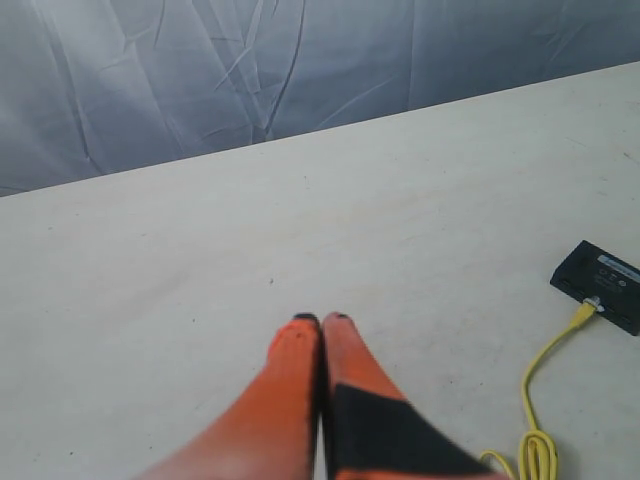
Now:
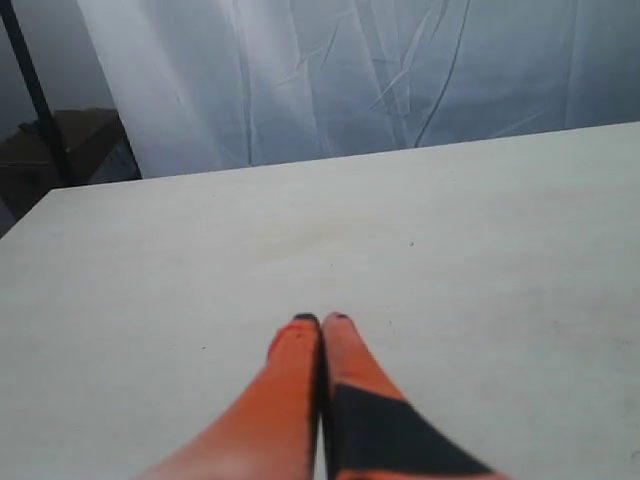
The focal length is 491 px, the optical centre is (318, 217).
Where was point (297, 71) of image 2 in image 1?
[125, 53]
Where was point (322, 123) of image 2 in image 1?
[165, 106]
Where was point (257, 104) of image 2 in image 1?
[83, 91]
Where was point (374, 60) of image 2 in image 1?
[214, 38]
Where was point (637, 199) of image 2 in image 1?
[464, 209]
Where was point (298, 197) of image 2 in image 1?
[147, 224]
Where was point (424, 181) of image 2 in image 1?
[277, 193]
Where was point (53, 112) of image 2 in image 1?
out of view
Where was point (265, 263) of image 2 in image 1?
[118, 327]
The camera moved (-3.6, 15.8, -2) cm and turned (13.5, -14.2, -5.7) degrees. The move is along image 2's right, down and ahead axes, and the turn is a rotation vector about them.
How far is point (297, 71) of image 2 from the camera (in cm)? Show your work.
Same point in image 1: (125, 53)
Lens distortion: small
Without the rotation = (125, 53) rotated by (-13.5, 14.2, 5.7) degrees = (271, 170)
Shift in y = 170 − 71 = 99 px
Pixels from centre = 170 − 217 = -47 px
Depth = (focal length × move down − pixels from centre × move ahead) / shift = (491 × 15.8 − (-47) × (-2)) / 99 = (7757.8 − 94) / 99 = 7663.8 / 99 = 77.4 cm
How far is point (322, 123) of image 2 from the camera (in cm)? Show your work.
Same point in image 1: (165, 106)
Lens distortion: small
Without the rotation = (165, 106) rotated by (-13.5, 14.2, 5.7) degrees = (299, 218)
Shift in y = 218 − 123 = 95 px
Pixels from centre = 218 − 217 = 1 px
Depth = (focal length × move down − pixels from centre × move ahead) / shift = (491 × 15.8 − 1 × (-2)) / 95 = (7757.8 − (-2)) / 95 = 7759.8 / 95 = 81.7 cm
